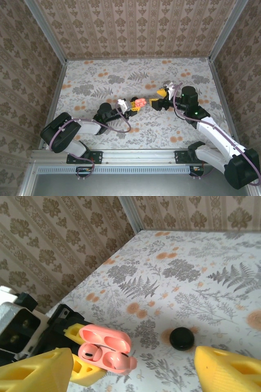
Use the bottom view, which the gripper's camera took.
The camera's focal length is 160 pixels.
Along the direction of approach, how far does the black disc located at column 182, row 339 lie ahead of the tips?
That'd be 6.9 in.

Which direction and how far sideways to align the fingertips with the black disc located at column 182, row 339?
3.9 in right, more or less.

